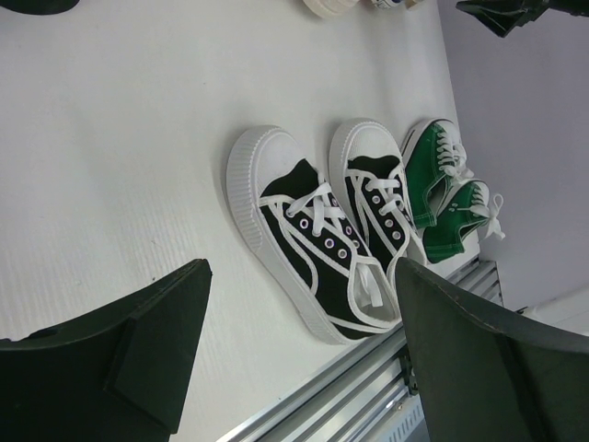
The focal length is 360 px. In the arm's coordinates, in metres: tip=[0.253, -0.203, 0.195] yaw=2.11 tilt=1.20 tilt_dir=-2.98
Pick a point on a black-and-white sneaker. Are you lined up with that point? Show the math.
Black-and-white sneaker: pixel (291, 221)
Going straight down, the gripper lands at: (145, 276)
Offset right in the picture: about 0.108 m
Offset up in the picture: about 0.051 m
Picture right, in the arm's axes = (cos(yaw), sin(yaw)) = (cos(2.11), sin(2.11)) = (-0.513, 0.858)
Picture up, in the arm's axes = (-sin(yaw), cos(yaw)) = (-0.858, -0.513)
Move = offset right * picture right + offset up * picture up = 0.108 * (-0.513, 0.858) + 0.051 * (-0.858, -0.513) = (-0.099, 0.067) m
Goal = tip + move = (0.253, -0.203) + (-0.099, 0.067) = (0.154, -0.136) m
Length of the move = sqrt((-0.099)^2 + 0.067^2) = 0.120 m
Lined up (within 0.02 m)? 0.120 >= 0.02, so no
